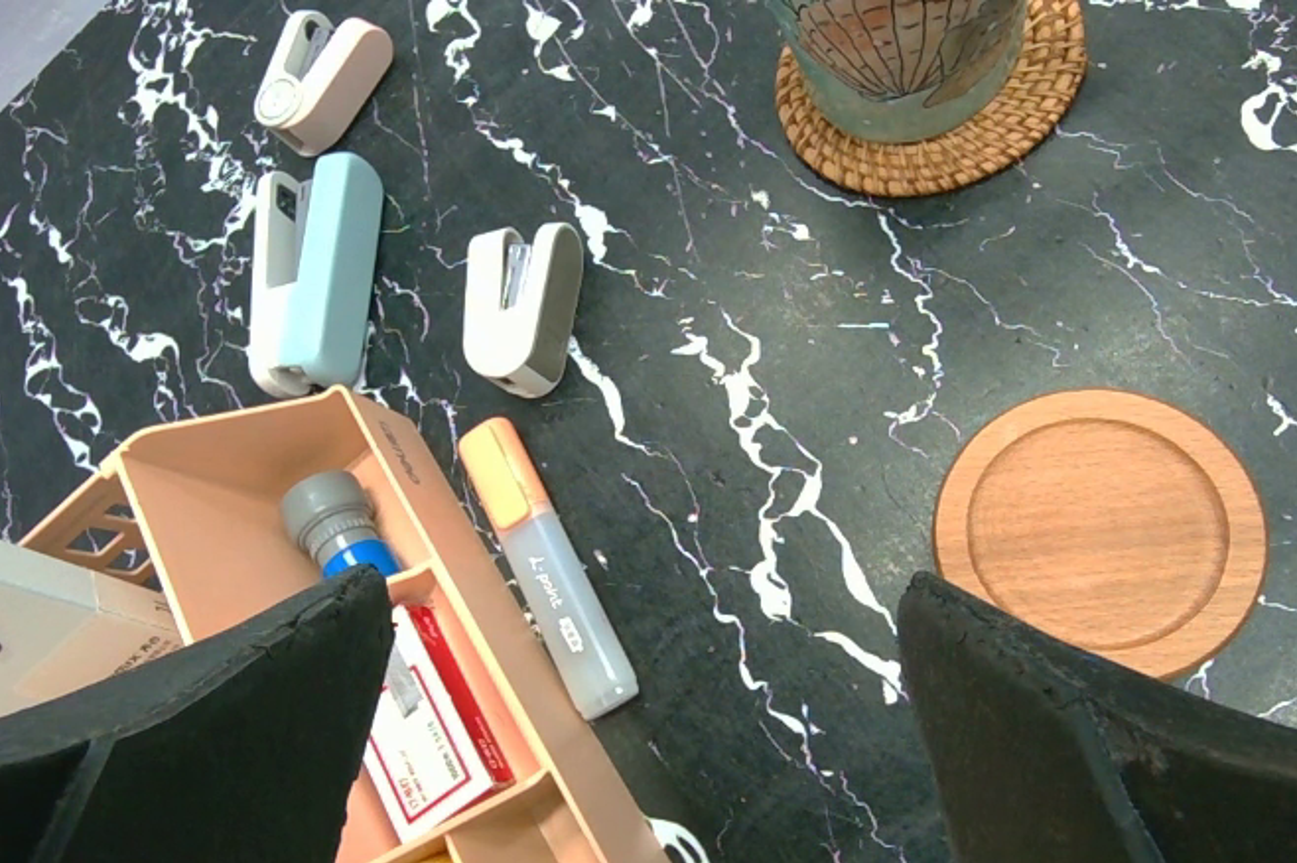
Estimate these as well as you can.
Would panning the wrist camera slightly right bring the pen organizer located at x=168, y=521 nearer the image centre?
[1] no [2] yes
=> 1
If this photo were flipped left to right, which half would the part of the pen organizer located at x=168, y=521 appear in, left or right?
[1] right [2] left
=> 1
